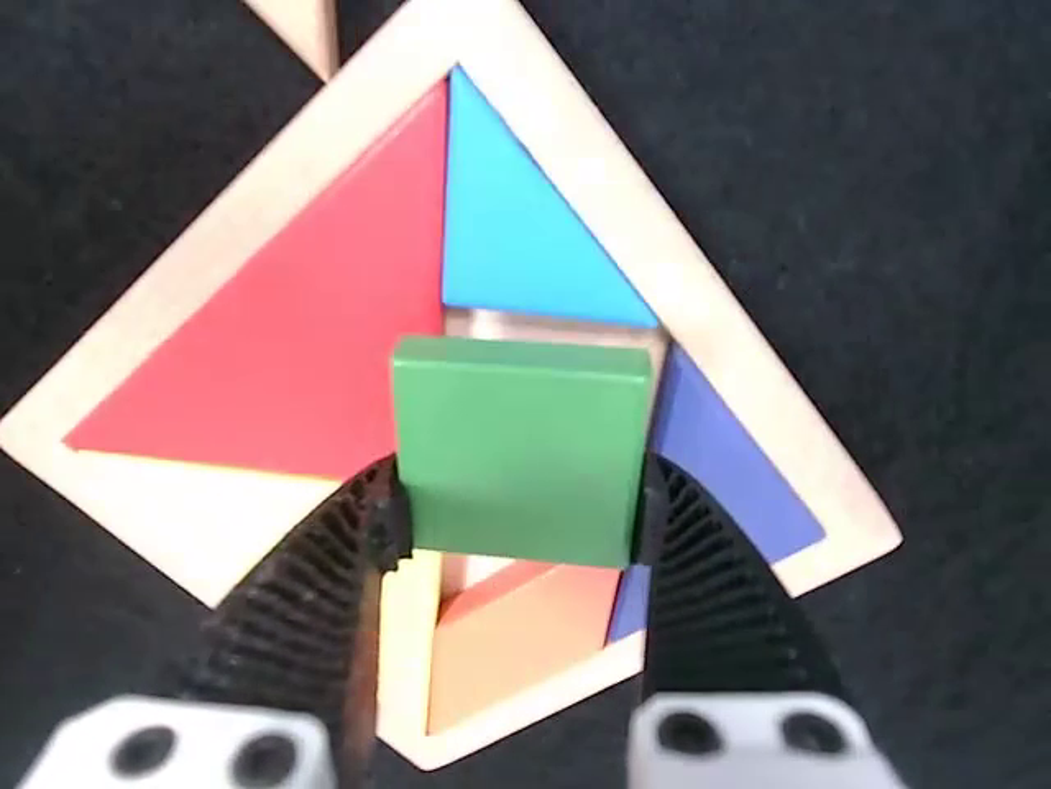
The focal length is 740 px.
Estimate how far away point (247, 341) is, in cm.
12.9
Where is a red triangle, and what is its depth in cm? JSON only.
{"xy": [271, 382], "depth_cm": 13.3}
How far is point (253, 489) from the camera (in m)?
0.145
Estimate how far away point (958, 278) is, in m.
0.125
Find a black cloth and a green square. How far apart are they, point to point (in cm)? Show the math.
Black cloth: at (848, 152), depth ≈ 11.6 cm
Green square: at (519, 434), depth ≈ 11.3 cm
Offset across the image ≈ 6.7 cm
Depth offset = 11.6 − 11.3 = 0.3 cm
Total distance = √(offset across the image² + depth offset²) = √(6.7² + 0.3²) = 6.7 cm
